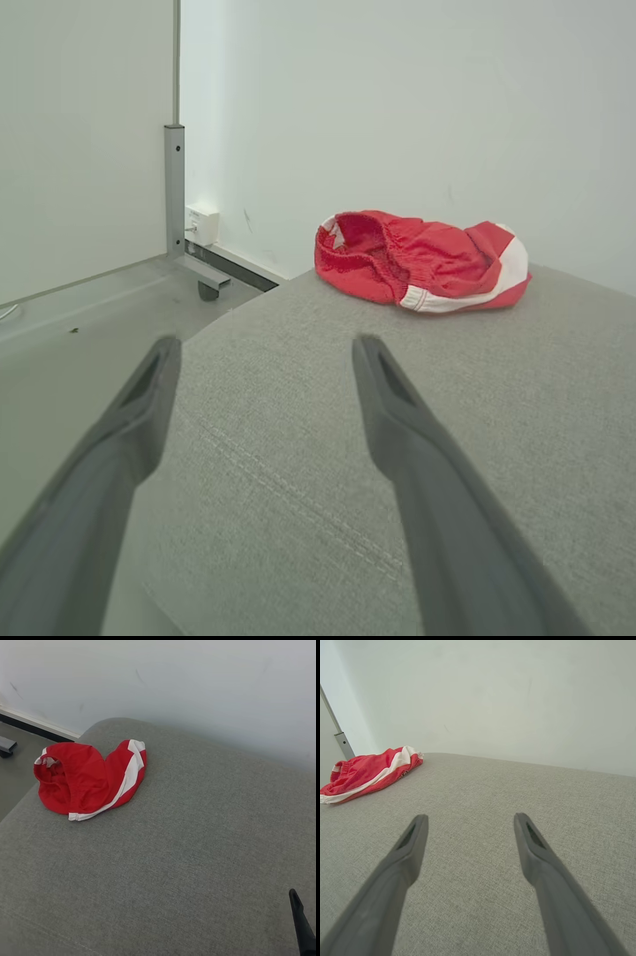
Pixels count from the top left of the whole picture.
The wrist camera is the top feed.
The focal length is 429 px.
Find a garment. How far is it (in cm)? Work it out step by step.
Position in the image: (420, 261)
Opposite edges: (313, 253), (529, 274)
Apparent size = sqrt((529 - 313)^2 + (274 - 253)^2) = 217 px
Actual size: about 21.4 cm
Distance = focal length * actual size / apparent size = 429 * 21.4 / 217 = 42.3 cm
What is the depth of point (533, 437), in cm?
27.2
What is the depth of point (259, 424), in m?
0.291
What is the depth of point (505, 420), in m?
0.283
